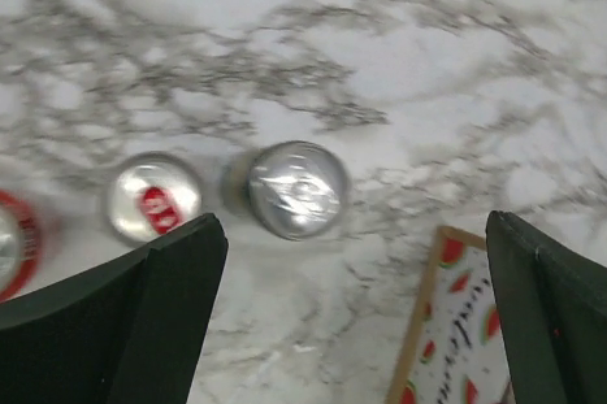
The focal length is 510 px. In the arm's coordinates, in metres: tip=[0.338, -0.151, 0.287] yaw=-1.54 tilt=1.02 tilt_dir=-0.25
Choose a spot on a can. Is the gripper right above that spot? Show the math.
Can: pixel (154, 195)
Spot straight below the gripper: (262, 214)
Gap right in the picture ≈ -0.053 m
Gap up in the picture ≈ 0.010 m
Picture right, in the arm's axes = (cos(yaw), sin(yaw)) = (cos(-1.54), sin(-1.54)) = (0.031, -1.000)
Picture up, in the arm's axes = (-sin(yaw), cos(yaw)) = (1.000, 0.031)
Move = gap right × picture right + gap up × picture up = -0.053 × (0.031, -1.000) + 0.010 × (1.000, 0.031) = (0.008, 0.053) m
New position = tip + move = (0.338, -0.151) + (0.008, 0.053) = (0.346, -0.098) m
Length of the move = √(0.008² + 0.053²) = 0.054 m
Lined up (within 0.02 m)? 0.054 ≥ 0.02, so no
